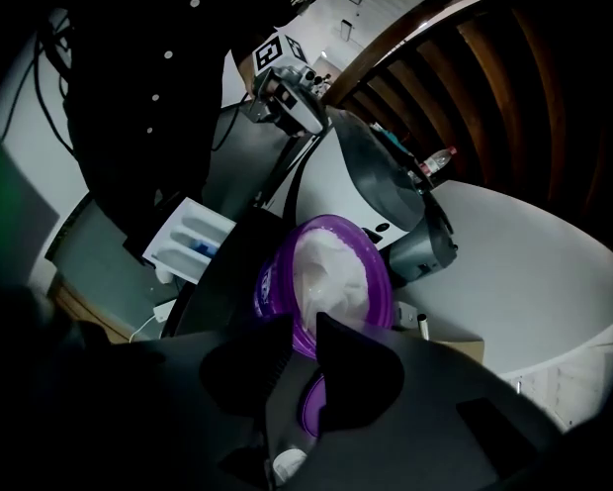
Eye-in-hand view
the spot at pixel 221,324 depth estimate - 20.1 cm
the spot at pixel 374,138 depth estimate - 41.0 cm
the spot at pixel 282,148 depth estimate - 185.4 cm
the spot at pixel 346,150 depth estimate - 38.5 cm
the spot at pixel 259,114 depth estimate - 21.3 cm
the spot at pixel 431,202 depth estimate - 73.4 cm
